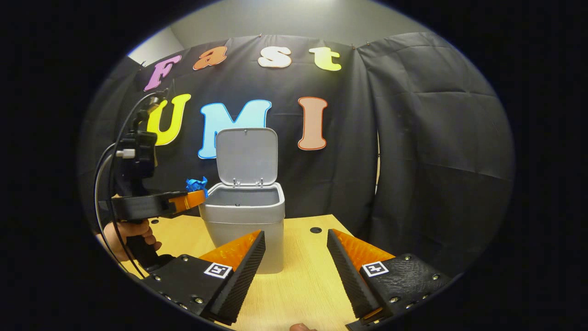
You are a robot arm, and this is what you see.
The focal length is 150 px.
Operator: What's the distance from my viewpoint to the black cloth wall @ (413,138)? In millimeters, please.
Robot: Roughly 493 mm
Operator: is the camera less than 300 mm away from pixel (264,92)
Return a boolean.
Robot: False
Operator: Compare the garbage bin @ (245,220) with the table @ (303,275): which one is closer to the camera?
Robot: The garbage bin
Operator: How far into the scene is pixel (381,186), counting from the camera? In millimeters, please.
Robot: Roughly 665 mm
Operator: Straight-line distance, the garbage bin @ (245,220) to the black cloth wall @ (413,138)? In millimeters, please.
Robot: Roughly 740 mm
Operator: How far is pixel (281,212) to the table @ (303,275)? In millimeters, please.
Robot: Roughly 246 mm
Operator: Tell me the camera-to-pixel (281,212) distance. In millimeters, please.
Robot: Roughly 288 mm
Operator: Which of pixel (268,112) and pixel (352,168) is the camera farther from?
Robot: Pixel (352,168)
